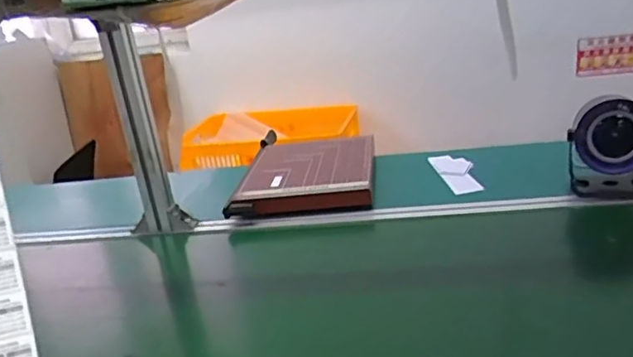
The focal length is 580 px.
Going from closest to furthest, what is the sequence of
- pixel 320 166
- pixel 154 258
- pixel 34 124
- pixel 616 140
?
pixel 616 140
pixel 154 258
pixel 320 166
pixel 34 124

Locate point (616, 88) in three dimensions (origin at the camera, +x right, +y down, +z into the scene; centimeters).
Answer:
(127.5, -38.5, 240.9)

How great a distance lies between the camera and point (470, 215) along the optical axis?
956 millimetres

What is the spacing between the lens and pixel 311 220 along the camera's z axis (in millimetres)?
1006

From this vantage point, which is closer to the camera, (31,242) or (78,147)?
(31,242)

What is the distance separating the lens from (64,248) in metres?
1.045

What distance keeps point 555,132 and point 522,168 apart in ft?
5.848

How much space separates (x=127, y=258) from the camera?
102.3cm

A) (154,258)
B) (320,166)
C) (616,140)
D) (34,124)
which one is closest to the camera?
(616,140)

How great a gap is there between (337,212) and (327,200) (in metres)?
0.028

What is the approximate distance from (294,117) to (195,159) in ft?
1.694

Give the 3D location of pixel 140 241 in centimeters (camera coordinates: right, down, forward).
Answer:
(-30.9, 11.1, 103.5)

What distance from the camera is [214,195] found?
50.53 inches

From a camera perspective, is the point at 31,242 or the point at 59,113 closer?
the point at 31,242

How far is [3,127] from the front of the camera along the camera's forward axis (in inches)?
86.40

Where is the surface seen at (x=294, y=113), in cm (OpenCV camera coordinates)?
(-8.6, -26.2, 237.8)

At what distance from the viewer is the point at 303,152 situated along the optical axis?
1.210m

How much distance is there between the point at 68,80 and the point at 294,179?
1601mm

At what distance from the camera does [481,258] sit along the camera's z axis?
1000mm

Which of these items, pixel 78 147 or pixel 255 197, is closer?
pixel 255 197

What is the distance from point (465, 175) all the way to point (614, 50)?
60.01 inches

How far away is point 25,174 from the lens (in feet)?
7.496

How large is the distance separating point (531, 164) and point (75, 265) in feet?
2.792
